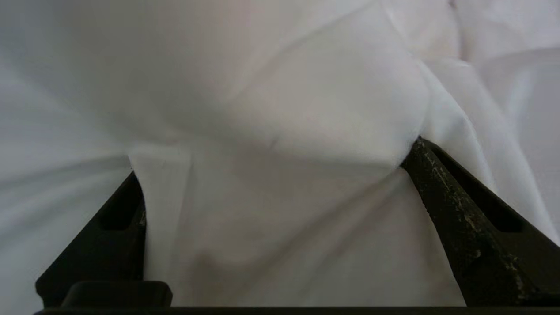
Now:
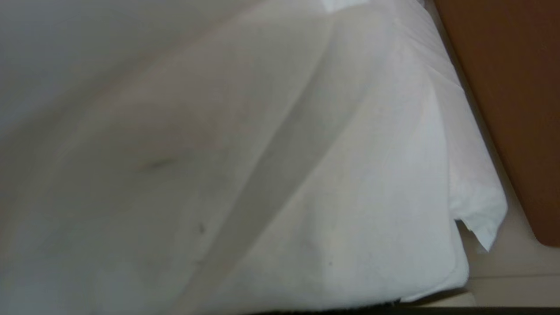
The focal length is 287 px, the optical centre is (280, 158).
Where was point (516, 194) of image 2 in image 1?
out of view
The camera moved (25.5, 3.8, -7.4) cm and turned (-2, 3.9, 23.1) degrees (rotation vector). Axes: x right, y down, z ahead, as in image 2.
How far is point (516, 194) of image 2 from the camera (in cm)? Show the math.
Match in image 1: out of view, so can't triangulate
Depth ~ 75.6 cm
